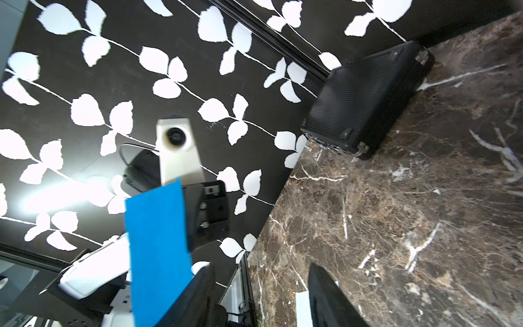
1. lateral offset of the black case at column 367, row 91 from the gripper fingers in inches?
Right 8.6 in.
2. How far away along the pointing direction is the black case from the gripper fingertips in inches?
13.3 in.
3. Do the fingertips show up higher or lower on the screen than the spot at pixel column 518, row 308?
Higher.
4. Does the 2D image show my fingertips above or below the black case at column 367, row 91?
Below.
